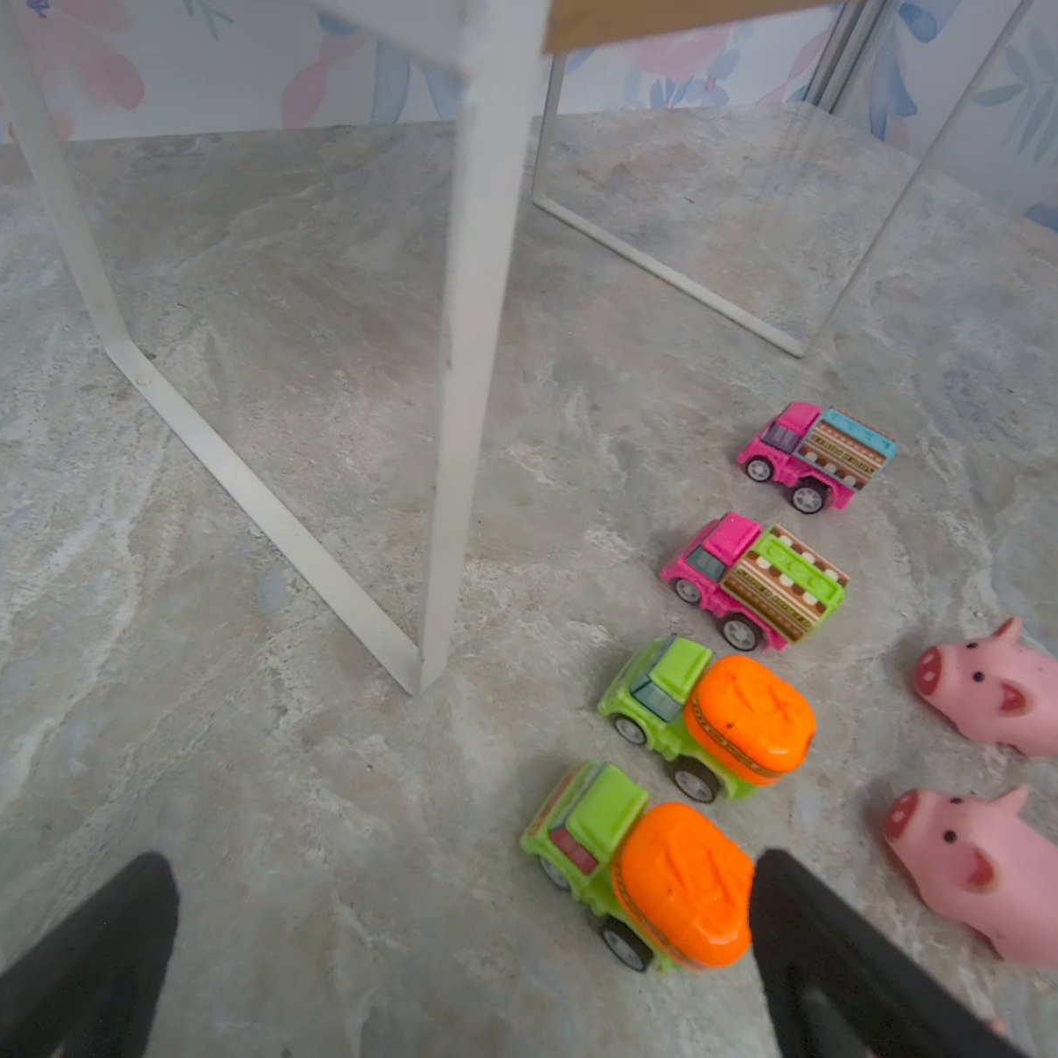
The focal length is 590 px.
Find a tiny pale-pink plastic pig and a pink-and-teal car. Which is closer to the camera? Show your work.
Tiny pale-pink plastic pig: pixel (991, 872), depth ≈ 15.2 cm
Pink-and-teal car: pixel (815, 450), depth ≈ 24.3 cm
Depths: 15.2 < 24.3
Closer to the camera: tiny pale-pink plastic pig
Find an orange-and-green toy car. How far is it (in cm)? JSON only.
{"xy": [656, 868], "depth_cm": 13.0}
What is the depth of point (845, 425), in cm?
24.1
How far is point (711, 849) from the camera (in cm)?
13.3
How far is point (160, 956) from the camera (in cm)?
9.0
